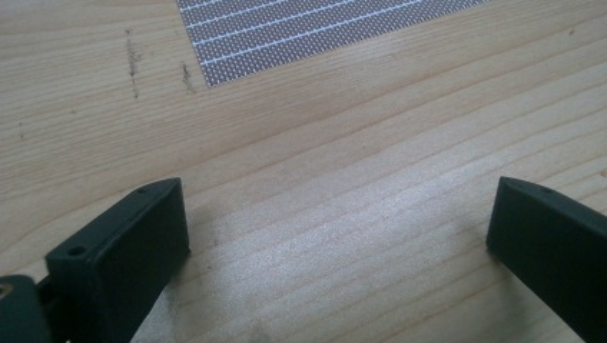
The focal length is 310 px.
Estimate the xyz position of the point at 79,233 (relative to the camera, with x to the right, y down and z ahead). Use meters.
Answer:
(-0.043, 0.012, 0.060)

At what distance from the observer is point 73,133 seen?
12.0 centimetres

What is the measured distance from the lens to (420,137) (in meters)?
0.116

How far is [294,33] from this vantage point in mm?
140

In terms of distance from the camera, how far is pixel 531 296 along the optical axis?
0.300 ft

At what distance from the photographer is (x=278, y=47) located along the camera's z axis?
13.7cm

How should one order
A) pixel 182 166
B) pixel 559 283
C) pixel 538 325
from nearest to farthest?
1. pixel 559 283
2. pixel 538 325
3. pixel 182 166

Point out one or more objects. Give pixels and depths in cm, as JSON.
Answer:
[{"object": "grey striped placemat", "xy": [301, 27], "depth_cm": 14.2}]

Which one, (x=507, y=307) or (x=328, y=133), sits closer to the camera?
(x=507, y=307)

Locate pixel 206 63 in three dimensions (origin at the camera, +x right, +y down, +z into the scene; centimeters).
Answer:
(-4.2, -4.7, 13.3)

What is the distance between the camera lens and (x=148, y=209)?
0.226ft

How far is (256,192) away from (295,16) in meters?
0.089

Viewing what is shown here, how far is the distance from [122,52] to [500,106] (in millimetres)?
161

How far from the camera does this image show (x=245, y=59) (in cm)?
13.4

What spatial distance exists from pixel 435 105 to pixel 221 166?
0.282 feet

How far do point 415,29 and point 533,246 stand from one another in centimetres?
10.7

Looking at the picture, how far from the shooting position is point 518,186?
0.252 feet

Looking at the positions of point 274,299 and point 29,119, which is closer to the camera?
point 274,299
